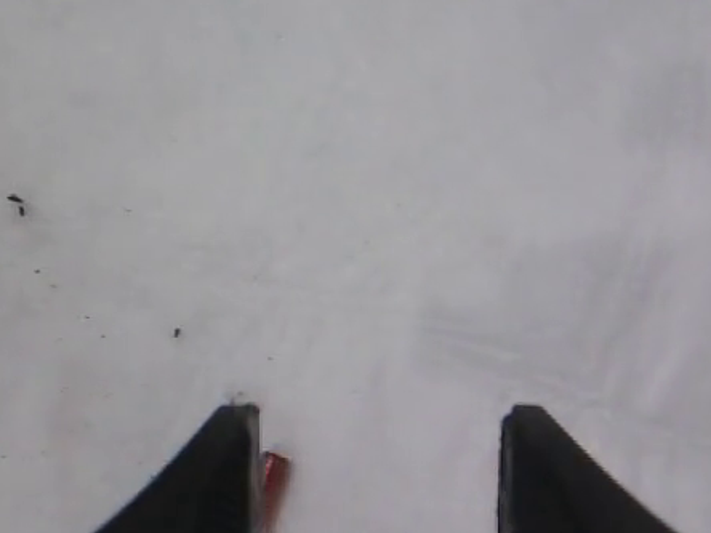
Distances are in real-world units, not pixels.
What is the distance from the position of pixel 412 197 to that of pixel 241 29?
85 millimetres

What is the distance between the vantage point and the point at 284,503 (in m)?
0.251

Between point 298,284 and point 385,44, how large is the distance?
89mm

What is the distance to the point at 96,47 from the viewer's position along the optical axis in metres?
0.272

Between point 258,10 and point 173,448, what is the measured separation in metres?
0.151

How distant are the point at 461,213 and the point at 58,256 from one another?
135 millimetres

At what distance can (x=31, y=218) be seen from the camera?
26.5 cm

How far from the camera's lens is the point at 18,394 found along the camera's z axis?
259mm

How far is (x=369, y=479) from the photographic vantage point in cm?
25.1

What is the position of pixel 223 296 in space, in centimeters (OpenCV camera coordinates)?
(-4.4, 1.0, 26.0)

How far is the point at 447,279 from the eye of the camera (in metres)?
0.258

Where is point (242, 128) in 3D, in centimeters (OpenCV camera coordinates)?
(-3.9, -4.7, 26.7)

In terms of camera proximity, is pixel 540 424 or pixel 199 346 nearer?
pixel 540 424

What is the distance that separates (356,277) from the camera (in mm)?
259

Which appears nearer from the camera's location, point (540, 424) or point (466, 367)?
point (540, 424)

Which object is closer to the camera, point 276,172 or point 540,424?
point 540,424

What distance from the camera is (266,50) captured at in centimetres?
27.0

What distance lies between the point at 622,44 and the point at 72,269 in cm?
20.2

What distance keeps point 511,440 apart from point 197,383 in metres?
0.175

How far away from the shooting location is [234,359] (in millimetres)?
257

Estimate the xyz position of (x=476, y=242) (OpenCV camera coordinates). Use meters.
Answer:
(0.040, -0.008, 0.259)
